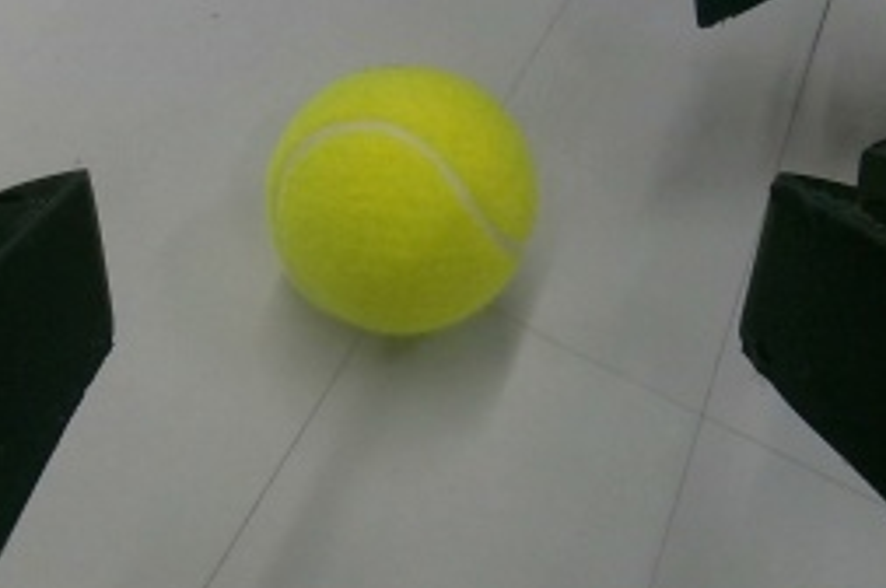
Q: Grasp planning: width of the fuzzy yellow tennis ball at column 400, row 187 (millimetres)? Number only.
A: 63
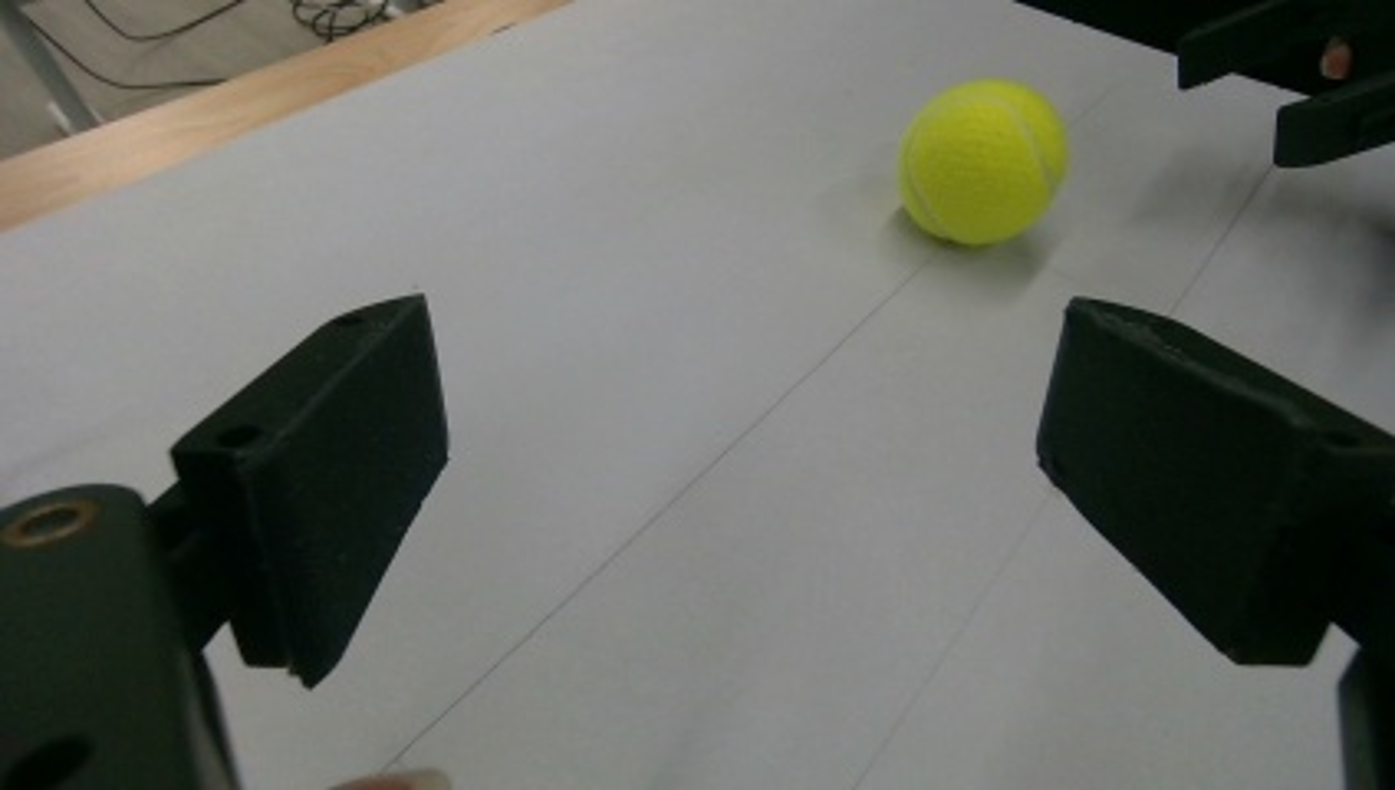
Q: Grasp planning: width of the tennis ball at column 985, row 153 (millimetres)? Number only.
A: 65
